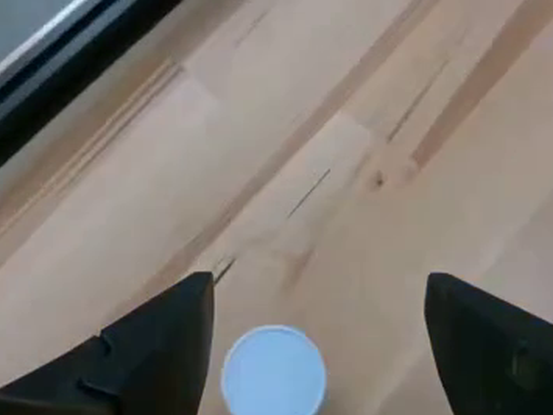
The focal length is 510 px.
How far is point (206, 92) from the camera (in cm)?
22.6
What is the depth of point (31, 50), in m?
0.217
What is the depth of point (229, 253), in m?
0.200
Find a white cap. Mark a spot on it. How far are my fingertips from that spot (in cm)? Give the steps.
Where the fingertips would meet: pixel (330, 298), depth ≈ 11.0 cm
White cap: pixel (274, 379), depth ≈ 12.5 cm
Forward = object depth − fingertip depth = 12.5 − 11.0 = 1.5 cm
Right of the fingertips ≈ -1.2 cm
Down from the fingertips ≈ 2.3 cm
Straight-line distance = √(forward² + right² + down²) = √(1.5² + (-1.2)² + 2.3²) = 3.0 cm
